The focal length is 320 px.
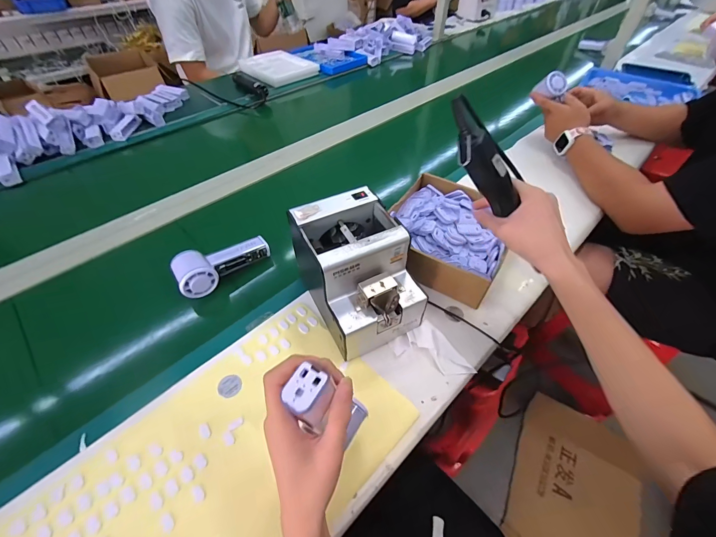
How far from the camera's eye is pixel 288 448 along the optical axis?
254mm

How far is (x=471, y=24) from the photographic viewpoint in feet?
5.798

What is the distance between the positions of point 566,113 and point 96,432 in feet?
3.519

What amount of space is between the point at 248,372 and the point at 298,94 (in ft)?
3.767

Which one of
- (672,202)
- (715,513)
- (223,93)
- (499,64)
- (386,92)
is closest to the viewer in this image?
(715,513)

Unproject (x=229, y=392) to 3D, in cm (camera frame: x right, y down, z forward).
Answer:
(-16.8, 16.2, 41.5)

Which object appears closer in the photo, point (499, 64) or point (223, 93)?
point (223, 93)

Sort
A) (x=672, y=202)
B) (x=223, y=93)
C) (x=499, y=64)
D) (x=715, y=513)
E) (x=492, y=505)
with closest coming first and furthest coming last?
1. (x=715, y=513)
2. (x=672, y=202)
3. (x=492, y=505)
4. (x=223, y=93)
5. (x=499, y=64)

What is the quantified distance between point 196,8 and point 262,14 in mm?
393

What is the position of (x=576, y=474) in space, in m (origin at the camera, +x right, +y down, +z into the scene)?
(0.693, 0.652, 1.008)

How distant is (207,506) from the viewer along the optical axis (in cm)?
33.8

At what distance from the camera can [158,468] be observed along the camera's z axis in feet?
1.174

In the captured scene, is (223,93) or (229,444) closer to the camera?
(229,444)

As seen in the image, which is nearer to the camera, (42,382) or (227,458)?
(227,458)

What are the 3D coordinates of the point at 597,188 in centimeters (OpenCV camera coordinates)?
(51.1, -17.1, 67.9)

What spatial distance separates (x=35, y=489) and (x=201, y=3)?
1.537 m

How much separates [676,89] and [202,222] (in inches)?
59.58

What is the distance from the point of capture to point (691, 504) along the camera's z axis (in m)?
0.303

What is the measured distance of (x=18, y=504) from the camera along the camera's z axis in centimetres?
33.3

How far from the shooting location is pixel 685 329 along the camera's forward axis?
712 mm

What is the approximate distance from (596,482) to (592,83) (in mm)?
1335

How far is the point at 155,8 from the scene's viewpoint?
1163 mm

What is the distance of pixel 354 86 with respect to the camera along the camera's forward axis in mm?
1725
